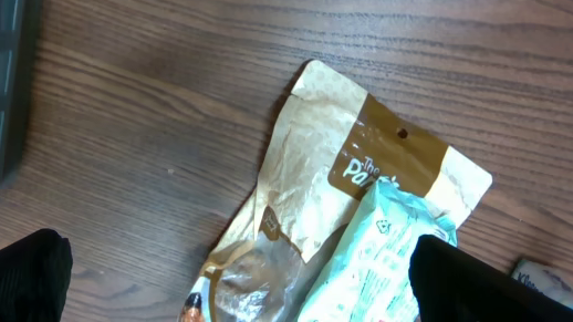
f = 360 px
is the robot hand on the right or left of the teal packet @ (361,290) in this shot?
Left.

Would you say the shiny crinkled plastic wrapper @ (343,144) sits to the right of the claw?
Yes.

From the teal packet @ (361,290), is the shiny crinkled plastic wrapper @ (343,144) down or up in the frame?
Up.

